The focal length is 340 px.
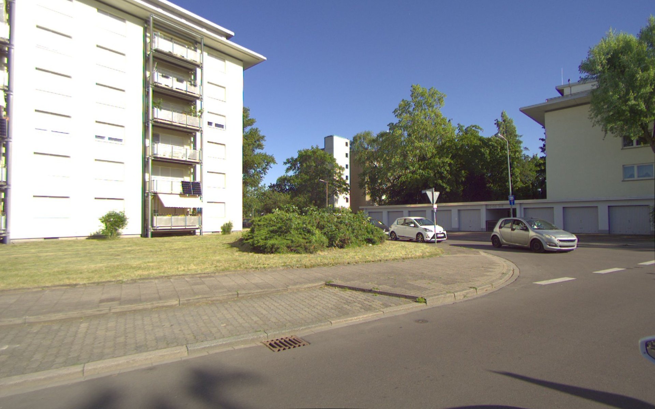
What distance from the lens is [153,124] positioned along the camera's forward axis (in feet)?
91.3

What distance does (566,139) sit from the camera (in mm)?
32777

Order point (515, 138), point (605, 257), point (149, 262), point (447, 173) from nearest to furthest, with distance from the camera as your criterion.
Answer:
point (149, 262) → point (605, 257) → point (447, 173) → point (515, 138)

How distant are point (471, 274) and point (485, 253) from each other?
5.40m

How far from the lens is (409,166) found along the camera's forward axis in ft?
135

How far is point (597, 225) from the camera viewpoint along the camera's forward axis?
87.2 feet

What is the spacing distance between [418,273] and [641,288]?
4411 millimetres

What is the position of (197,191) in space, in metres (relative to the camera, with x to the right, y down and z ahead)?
(-11.37, -1.25, 28.71)

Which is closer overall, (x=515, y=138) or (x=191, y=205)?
(x=191, y=205)

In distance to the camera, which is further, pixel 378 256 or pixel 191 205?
pixel 191 205

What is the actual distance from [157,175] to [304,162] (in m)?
36.3

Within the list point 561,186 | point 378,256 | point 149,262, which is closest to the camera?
point 149,262

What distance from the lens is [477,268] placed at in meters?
9.10

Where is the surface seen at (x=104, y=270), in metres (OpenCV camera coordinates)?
(-5.22, 1.42, 7.77)

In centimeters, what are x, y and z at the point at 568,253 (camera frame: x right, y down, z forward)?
(920, 171, 1295)

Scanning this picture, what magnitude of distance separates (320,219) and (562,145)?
102 feet

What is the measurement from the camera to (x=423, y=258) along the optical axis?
1056 centimetres

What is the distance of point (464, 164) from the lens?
45.4 meters

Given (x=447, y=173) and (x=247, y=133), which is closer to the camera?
(x=447, y=173)

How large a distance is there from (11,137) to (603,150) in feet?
153

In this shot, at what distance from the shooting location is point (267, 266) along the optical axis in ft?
28.1

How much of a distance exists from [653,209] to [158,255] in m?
29.2

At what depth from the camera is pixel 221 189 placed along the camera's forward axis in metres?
32.9
